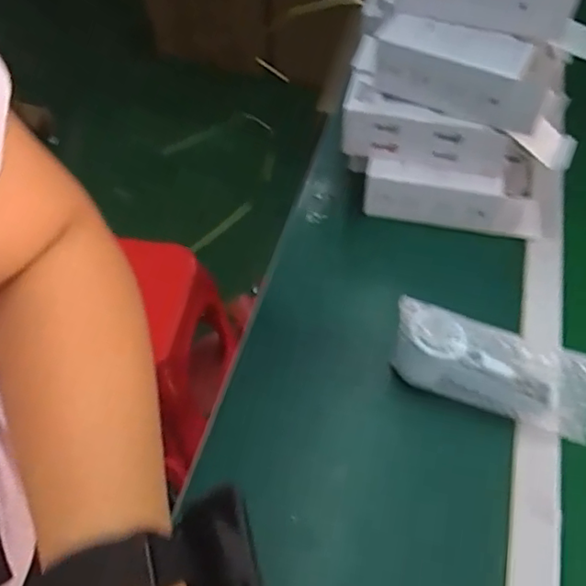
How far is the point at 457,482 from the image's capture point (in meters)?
0.602

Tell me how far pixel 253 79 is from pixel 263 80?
56mm

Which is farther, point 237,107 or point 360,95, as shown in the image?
point 237,107

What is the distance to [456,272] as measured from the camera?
746 millimetres

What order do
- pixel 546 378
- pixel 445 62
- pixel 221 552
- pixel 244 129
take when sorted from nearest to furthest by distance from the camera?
pixel 221 552 → pixel 546 378 → pixel 445 62 → pixel 244 129

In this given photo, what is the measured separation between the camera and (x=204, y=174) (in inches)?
91.64

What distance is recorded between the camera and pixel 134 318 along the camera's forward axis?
0.326m

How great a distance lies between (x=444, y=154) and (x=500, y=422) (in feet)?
1.010

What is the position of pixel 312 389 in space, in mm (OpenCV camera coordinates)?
(24, 113, 716)

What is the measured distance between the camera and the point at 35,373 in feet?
0.974

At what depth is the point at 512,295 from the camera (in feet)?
2.416

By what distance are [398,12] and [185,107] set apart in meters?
1.765

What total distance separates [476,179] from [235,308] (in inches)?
34.13

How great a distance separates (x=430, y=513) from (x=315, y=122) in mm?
1477

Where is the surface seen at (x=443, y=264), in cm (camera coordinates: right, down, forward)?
(19.0, -3.7, 75.0)

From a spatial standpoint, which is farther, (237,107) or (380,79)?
(237,107)

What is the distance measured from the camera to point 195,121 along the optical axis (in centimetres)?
229.6

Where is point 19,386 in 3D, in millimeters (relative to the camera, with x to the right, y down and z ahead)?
(-131, 44, 296)

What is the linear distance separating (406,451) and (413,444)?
1.1 centimetres

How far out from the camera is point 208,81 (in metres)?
2.210

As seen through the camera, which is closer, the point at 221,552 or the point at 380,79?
the point at 221,552

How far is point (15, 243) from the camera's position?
30.3 centimetres

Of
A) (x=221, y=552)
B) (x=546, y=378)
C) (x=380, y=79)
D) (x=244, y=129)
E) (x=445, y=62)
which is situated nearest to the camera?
(x=221, y=552)
